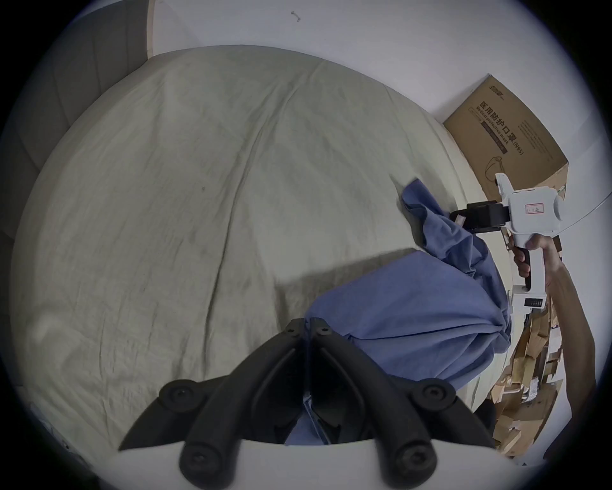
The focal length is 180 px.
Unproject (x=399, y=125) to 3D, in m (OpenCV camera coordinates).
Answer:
(0.234, -0.304, 0.353)

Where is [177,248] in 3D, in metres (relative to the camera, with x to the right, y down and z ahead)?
(-0.108, 0.002, 0.128)

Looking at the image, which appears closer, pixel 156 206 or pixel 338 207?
pixel 156 206

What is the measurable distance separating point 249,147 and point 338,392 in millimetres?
229

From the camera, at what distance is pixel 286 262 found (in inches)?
6.06

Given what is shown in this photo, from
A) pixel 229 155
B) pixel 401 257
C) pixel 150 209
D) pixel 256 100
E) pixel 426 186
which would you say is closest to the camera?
pixel 150 209

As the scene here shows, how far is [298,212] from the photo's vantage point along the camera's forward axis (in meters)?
0.17

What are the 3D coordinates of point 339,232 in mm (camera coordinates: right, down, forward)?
(33, -14, 181)

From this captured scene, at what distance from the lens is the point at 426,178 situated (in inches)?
11.44

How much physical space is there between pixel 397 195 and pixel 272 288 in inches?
8.38

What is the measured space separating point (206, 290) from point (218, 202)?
80 mm

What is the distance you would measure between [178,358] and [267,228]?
134 mm

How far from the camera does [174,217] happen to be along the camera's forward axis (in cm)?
13.4

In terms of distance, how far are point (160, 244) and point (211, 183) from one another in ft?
0.25

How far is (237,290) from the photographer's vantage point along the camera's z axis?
0.438ft

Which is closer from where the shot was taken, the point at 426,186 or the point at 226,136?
the point at 226,136

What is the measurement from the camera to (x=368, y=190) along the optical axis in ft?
0.71

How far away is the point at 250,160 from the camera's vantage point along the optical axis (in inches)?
6.97

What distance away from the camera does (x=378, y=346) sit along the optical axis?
159 mm

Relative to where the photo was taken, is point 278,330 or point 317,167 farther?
point 317,167

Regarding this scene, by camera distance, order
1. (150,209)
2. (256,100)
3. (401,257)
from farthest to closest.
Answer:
(256,100), (401,257), (150,209)

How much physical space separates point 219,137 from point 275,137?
0.228ft

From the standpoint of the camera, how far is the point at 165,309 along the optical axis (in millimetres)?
109
